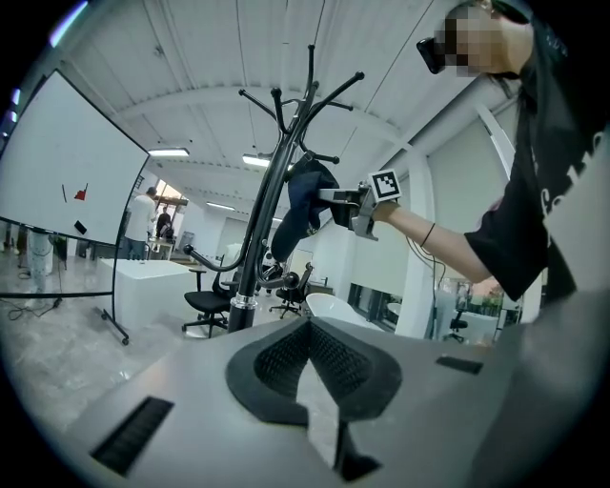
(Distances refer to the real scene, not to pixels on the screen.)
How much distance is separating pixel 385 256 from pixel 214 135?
355.9cm

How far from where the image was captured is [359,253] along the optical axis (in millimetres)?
2780

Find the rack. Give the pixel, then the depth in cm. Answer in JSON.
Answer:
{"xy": [271, 181], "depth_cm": 29.3}

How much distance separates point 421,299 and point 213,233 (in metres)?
5.442

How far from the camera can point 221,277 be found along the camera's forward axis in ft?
5.745

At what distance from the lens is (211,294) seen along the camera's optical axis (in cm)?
162.6

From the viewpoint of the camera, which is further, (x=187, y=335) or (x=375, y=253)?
(x=375, y=253)

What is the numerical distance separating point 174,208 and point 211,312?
5237 millimetres

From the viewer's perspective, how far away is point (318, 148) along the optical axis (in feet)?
6.932

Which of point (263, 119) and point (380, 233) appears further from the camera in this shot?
point (380, 233)

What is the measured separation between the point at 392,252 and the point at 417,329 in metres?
1.108

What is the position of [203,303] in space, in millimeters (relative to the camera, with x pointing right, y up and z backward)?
(-1122, -648, -1295)

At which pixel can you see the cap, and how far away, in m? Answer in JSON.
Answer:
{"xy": [303, 195], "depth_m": 0.317}

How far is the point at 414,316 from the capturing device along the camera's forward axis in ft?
3.427

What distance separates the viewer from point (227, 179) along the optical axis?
11.298 feet

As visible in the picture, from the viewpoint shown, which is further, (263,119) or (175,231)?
(175,231)

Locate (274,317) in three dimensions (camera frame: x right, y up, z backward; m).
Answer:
(-0.623, -1.391, -2.489)

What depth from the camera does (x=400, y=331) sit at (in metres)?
1.129

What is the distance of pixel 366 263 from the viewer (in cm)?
245.7
